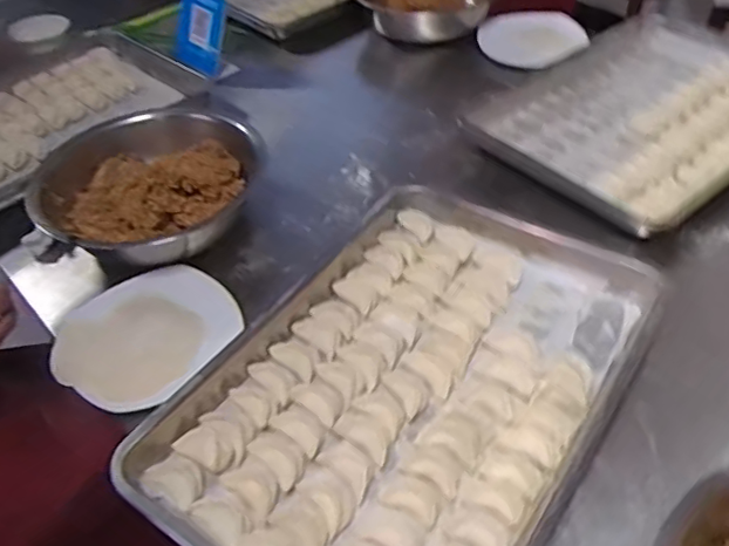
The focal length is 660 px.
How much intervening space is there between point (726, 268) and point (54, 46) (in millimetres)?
1154

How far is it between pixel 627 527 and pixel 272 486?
31.0cm

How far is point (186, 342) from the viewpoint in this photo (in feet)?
2.468

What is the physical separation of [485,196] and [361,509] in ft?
1.577

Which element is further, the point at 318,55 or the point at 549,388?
the point at 318,55

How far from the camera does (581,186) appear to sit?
2.835 feet

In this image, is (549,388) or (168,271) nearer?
(549,388)

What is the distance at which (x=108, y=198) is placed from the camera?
0.902m

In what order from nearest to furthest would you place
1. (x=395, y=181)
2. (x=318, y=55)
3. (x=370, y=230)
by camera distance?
(x=370, y=230), (x=395, y=181), (x=318, y=55)

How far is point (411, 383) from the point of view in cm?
66.5

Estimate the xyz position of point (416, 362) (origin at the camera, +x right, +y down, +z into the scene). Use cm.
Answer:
(5.4, 9.2, 68.2)

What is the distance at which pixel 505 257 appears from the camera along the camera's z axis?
782mm

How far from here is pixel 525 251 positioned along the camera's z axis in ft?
2.582

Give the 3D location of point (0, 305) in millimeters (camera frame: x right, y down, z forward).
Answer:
(-361, 32, 659)

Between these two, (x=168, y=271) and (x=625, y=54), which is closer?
(x=168, y=271)

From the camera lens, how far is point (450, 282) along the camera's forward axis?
0.758 metres

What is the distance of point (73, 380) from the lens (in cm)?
72.0

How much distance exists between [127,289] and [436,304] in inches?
14.88

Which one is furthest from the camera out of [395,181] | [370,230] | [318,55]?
[318,55]

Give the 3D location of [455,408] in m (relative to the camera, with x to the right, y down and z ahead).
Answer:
(0.087, 0.130, 0.639)

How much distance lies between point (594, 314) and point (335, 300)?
281 millimetres

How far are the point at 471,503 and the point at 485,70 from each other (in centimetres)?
76.9

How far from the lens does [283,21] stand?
4.044 feet
